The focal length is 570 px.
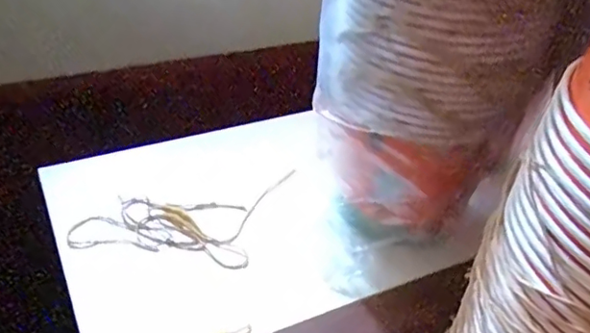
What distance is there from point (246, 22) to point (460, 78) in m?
0.74

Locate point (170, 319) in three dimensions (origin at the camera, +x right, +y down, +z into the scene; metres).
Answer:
(-0.100, 0.122, 0.455)

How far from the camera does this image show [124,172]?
63.7cm

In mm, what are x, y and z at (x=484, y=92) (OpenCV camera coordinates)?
(145, -56, 433)

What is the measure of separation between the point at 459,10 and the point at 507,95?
0.279 feet

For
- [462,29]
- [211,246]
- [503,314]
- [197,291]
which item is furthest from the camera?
[211,246]

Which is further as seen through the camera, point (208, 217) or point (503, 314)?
point (208, 217)

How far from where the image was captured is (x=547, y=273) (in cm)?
27.9

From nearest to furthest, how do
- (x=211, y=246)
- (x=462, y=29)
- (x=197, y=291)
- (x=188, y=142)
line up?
(x=462, y=29) < (x=197, y=291) < (x=211, y=246) < (x=188, y=142)

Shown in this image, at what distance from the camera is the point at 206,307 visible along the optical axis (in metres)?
0.47

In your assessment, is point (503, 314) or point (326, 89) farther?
point (326, 89)

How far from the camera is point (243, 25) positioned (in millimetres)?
1106

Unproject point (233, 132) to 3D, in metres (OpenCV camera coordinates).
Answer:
(-0.074, -0.042, 0.692)

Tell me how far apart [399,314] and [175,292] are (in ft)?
0.63

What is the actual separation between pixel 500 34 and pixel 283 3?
0.78 meters

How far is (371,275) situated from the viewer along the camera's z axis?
1.706 feet

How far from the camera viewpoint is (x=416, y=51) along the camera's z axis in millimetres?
413

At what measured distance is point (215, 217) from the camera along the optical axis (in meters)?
0.56

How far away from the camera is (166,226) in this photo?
541mm

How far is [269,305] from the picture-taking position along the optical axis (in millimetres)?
479

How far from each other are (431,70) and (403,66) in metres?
0.02

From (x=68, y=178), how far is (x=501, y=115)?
44.3 cm

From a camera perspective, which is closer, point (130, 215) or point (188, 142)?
point (130, 215)
